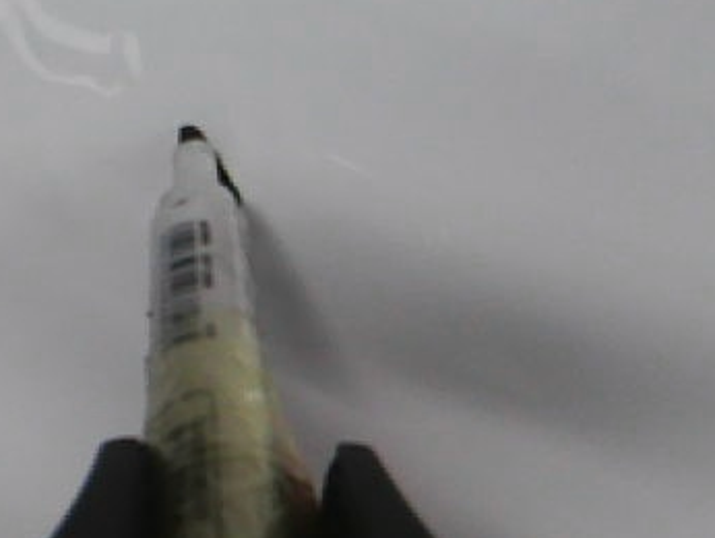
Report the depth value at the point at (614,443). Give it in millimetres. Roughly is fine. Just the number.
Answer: 161
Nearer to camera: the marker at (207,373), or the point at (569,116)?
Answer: marker at (207,373)
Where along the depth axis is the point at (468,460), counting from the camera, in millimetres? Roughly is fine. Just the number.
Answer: 170
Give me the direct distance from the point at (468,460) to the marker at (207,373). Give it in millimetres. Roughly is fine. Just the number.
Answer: 72
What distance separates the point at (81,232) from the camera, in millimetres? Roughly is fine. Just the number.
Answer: 181
